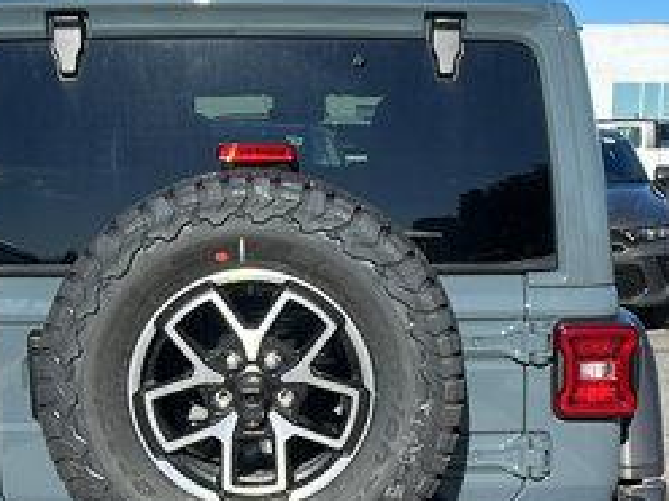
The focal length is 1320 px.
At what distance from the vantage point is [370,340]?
277 centimetres

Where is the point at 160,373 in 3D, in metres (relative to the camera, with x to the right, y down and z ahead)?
(-0.38, 0.27, 2.87)

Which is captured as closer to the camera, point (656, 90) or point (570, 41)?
point (570, 41)

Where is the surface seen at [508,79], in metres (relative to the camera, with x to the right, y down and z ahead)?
(0.42, -0.41, 3.19)

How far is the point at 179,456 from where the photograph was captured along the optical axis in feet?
9.38

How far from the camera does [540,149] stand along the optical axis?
3166 mm

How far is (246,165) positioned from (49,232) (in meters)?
0.50

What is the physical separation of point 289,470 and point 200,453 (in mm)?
203

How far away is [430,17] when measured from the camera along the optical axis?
3166 millimetres

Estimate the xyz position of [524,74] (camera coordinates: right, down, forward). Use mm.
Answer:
(455, -421, 3189)

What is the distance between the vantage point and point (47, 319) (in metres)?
2.87

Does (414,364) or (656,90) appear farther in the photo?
(656,90)

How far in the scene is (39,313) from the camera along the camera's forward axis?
3.01 meters

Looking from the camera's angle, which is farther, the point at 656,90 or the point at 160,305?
the point at 656,90

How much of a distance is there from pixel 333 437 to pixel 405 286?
376mm

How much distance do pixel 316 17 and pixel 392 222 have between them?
0.54 meters

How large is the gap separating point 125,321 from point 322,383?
0.43m

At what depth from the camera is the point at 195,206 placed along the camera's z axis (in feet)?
8.96

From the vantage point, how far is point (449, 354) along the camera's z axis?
9.10 feet

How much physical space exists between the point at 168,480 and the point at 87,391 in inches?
10.2

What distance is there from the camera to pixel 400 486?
2.77 m
